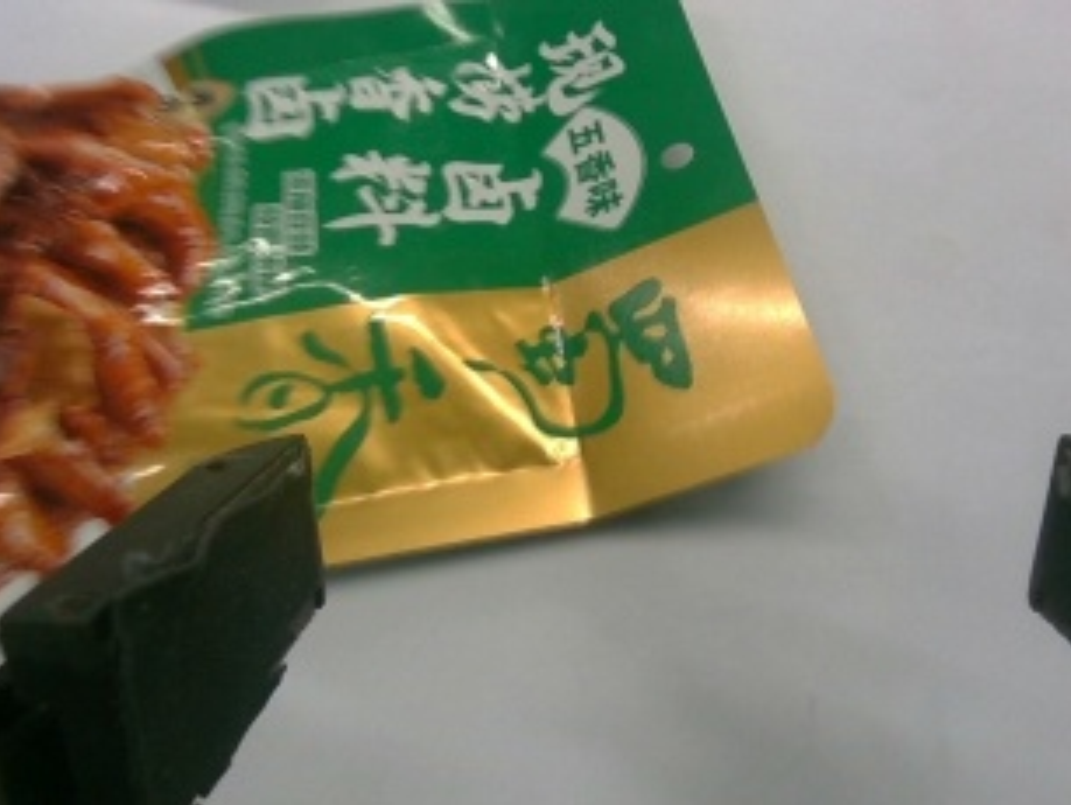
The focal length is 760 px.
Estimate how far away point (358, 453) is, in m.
0.16
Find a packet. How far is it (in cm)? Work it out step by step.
Position in the image: (488, 302)
Opposite edges: (37, 337), (762, 216)
Apparent size = sqrt((762 - 37)^2 + (337 - 216)^2) = 735 px
Real size ≈ 16.6 cm
Distance = focal length * real size / apparent size = 760 * 16.6 / 735 = 17.2 cm
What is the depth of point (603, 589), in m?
0.16
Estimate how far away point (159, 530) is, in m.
0.07
